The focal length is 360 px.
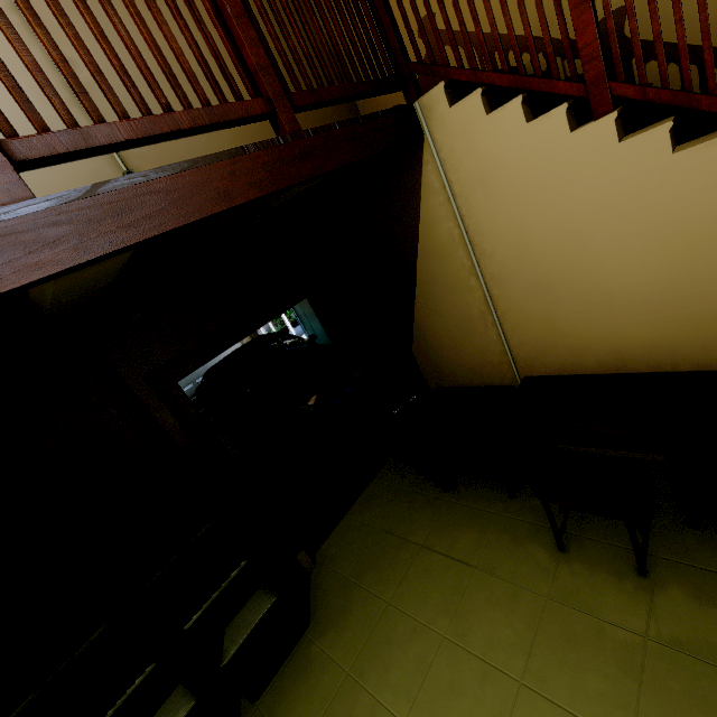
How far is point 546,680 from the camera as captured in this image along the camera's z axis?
193 cm

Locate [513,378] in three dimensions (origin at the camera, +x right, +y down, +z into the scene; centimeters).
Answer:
(134, 17, 309)

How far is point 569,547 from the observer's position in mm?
2463

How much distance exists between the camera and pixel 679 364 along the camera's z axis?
2268 millimetres

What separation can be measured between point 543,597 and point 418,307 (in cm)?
232

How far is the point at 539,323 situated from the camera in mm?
2678

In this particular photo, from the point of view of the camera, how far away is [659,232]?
1.97 m

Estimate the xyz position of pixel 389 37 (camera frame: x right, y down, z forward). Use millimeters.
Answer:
(196, -2039, 2277)

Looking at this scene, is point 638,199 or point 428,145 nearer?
point 638,199

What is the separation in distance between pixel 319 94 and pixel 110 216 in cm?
127

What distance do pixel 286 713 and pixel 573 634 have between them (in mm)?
1908

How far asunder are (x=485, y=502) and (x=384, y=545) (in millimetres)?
965

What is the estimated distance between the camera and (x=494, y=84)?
2094 millimetres

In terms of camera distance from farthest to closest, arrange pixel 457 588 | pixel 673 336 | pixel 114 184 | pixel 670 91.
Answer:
pixel 457 588 → pixel 673 336 → pixel 670 91 → pixel 114 184

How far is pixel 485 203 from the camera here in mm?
2436

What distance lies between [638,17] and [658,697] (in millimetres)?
4170

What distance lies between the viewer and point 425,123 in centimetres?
237

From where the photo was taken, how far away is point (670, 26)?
8.18ft

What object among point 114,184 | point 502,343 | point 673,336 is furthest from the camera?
point 502,343

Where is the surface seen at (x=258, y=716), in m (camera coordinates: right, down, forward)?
(-0.69, 2.45, 2.45)

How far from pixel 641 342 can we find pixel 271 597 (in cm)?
314

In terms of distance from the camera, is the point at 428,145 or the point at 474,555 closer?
the point at 428,145
